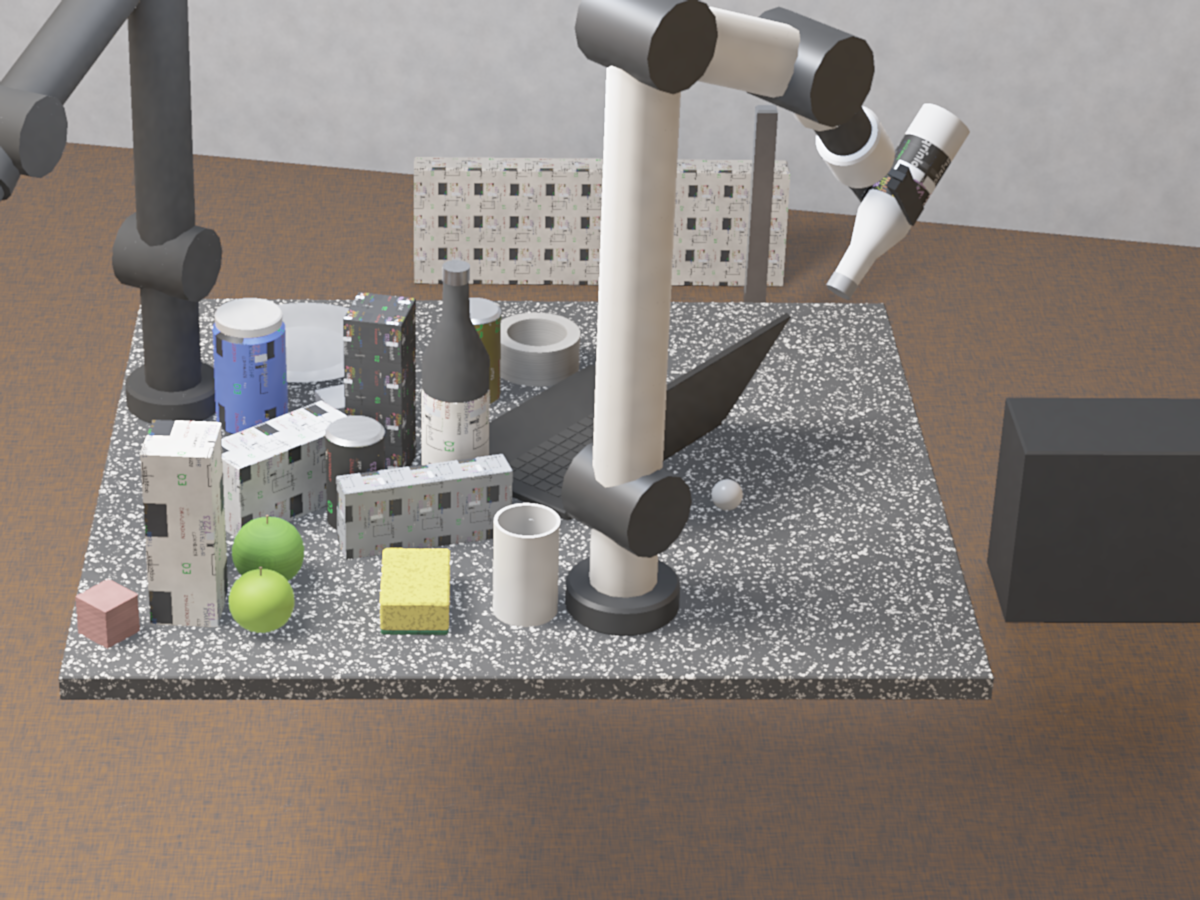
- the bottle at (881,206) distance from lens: 3.07 meters.
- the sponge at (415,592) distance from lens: 2.98 meters.
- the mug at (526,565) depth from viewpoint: 2.97 meters.
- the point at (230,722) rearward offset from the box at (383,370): 1.02 meters.
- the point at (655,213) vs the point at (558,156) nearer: The point at (655,213).
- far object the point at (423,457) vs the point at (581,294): The point at (581,294).
